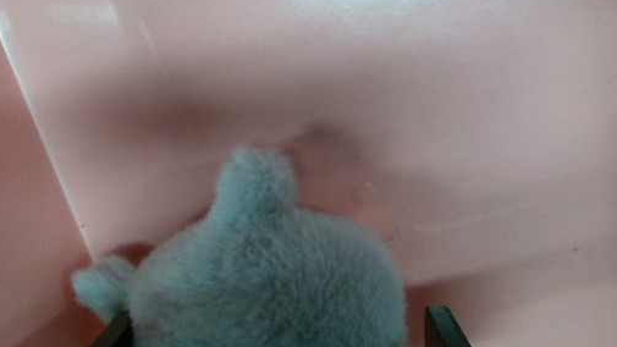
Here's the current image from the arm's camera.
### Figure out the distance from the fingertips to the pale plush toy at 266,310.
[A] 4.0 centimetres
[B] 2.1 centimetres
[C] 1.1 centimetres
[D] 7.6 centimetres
A

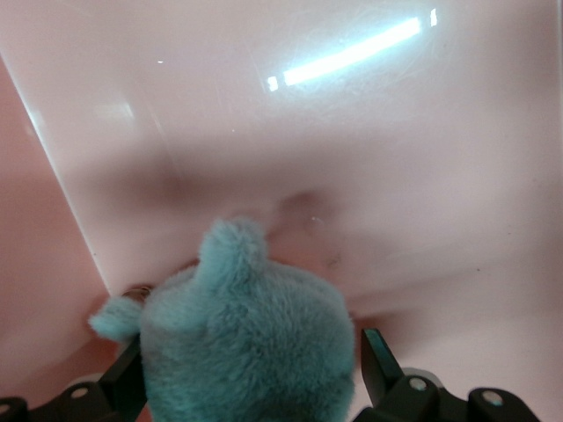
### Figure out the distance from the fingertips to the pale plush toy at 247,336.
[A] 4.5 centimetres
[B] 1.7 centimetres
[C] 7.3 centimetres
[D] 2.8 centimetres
A

